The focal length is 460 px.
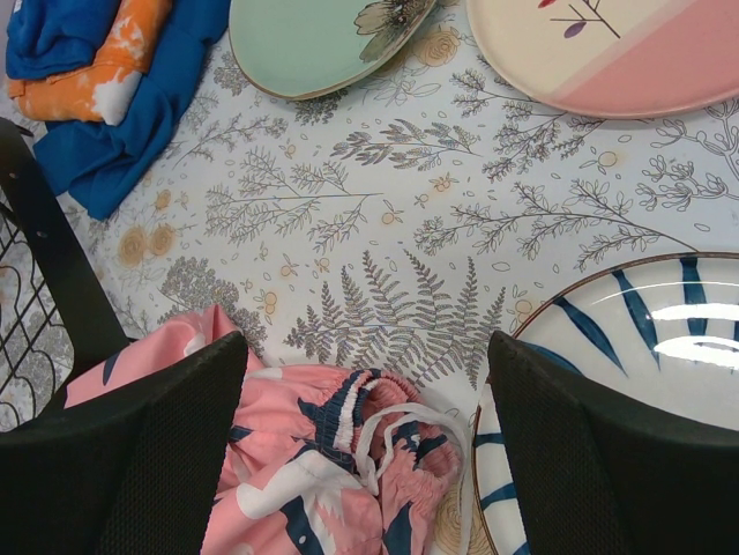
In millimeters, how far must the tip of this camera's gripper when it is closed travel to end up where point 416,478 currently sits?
119

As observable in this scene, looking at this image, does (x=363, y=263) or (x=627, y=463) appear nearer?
(x=627, y=463)

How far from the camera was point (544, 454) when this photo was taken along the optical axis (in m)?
0.101

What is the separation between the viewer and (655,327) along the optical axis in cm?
21.9

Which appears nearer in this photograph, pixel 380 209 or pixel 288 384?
pixel 288 384

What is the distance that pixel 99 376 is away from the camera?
11.80 inches

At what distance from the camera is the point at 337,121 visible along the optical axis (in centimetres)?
33.9

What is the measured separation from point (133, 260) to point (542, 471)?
41.6 centimetres

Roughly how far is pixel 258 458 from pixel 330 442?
52 mm

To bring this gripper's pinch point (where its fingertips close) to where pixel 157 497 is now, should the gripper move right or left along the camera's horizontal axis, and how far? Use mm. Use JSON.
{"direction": "left", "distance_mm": 41}

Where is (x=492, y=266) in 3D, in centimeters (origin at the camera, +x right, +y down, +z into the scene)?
(7.2, -1.0, 26.8)

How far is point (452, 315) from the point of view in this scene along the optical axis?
274mm

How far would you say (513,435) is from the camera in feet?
0.406

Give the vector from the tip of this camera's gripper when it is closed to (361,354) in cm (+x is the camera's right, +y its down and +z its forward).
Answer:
(-0.4, 2.8, 14.8)

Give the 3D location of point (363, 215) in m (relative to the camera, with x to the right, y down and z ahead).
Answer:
(-0.005, -0.046, 0.315)

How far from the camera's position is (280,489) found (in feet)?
0.711

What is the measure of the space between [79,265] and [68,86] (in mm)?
169

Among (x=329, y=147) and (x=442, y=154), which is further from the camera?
(x=329, y=147)

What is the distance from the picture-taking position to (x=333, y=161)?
1.097ft

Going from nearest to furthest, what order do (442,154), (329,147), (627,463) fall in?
(627,463), (442,154), (329,147)

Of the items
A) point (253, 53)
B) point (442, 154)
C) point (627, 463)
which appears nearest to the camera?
point (627, 463)

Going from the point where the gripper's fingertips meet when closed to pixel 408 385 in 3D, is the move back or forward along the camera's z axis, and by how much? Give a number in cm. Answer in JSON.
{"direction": "forward", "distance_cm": 11.6}

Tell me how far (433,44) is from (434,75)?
0.94 inches

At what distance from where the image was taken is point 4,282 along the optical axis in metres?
0.486

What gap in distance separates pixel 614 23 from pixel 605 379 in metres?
0.196

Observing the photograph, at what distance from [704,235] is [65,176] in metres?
0.546

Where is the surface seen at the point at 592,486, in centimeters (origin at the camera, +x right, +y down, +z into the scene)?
(3.9, 3.6, 7.9)
